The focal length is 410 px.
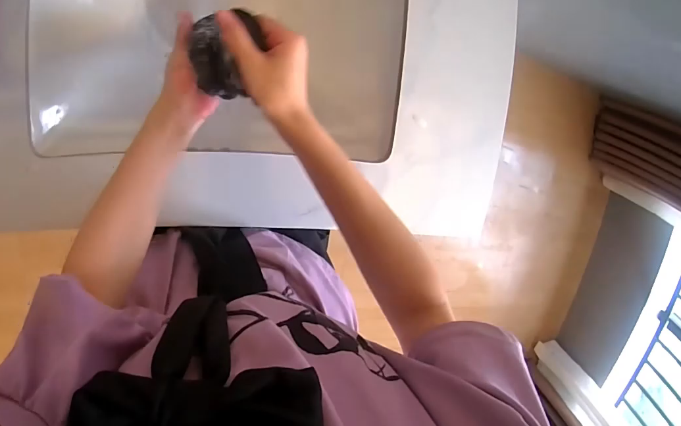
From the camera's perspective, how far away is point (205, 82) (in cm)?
38.3

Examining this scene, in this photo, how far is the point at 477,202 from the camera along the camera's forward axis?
0.585 metres

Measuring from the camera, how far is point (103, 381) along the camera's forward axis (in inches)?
5.78

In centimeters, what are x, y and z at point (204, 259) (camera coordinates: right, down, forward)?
(-14.1, 4.6, 40.1)

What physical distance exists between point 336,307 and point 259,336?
0.228m

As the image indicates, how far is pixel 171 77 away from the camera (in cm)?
36.7

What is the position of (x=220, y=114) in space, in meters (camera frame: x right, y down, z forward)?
(-0.154, -0.137, 0.520)

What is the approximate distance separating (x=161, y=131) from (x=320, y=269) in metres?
0.261

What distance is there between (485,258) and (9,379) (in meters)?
1.729

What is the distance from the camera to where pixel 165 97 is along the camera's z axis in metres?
0.361

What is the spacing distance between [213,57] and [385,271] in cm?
26.0

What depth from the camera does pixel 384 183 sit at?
524mm

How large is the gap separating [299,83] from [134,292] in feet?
0.840

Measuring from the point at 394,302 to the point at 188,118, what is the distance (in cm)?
26.3

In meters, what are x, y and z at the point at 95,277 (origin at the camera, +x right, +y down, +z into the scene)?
(-0.199, 0.047, 0.286)

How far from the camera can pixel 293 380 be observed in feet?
0.639

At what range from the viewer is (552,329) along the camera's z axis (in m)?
2.014

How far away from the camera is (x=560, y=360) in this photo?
189.8cm
